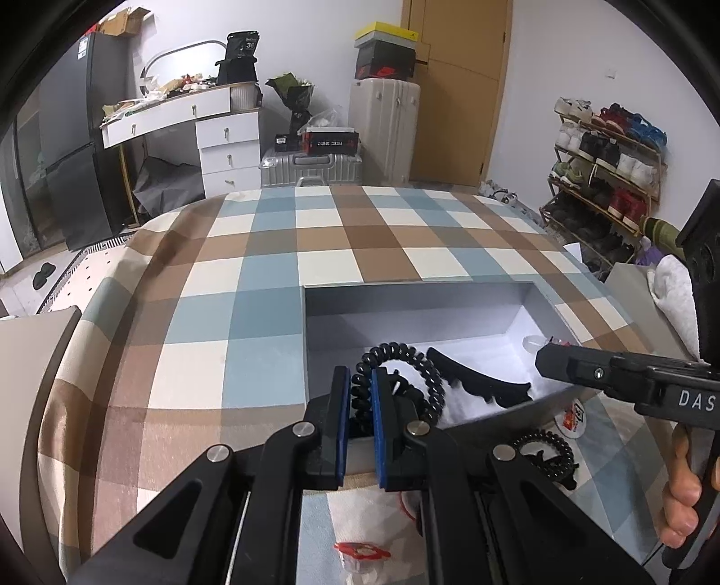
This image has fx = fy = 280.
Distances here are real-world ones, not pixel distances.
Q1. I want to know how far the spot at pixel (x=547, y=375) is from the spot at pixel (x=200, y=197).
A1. 66.8 inches

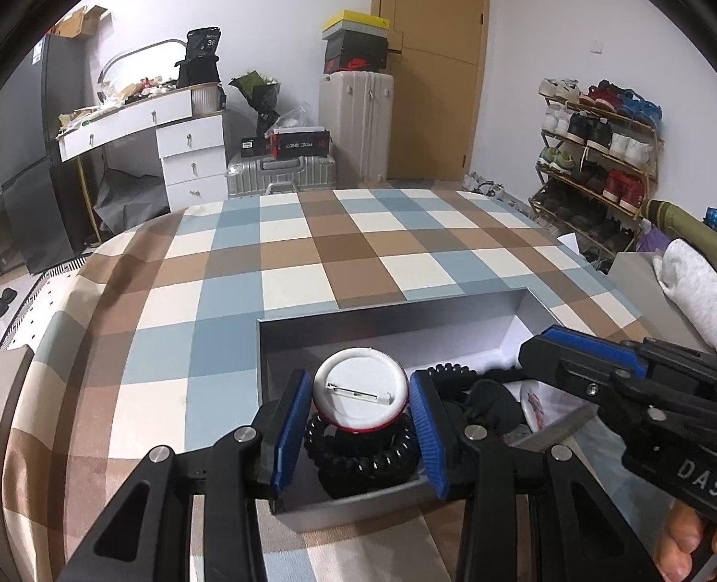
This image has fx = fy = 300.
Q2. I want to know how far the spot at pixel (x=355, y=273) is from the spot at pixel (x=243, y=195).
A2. 41.3 inches

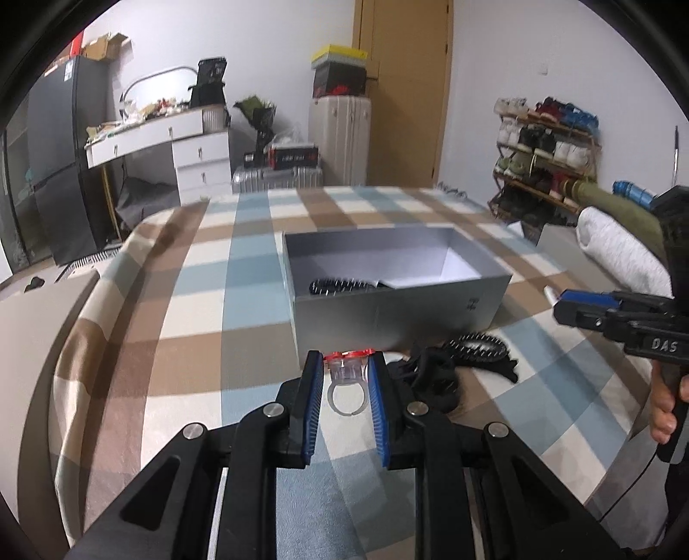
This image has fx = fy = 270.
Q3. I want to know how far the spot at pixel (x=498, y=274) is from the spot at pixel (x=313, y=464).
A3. 8.4 inches

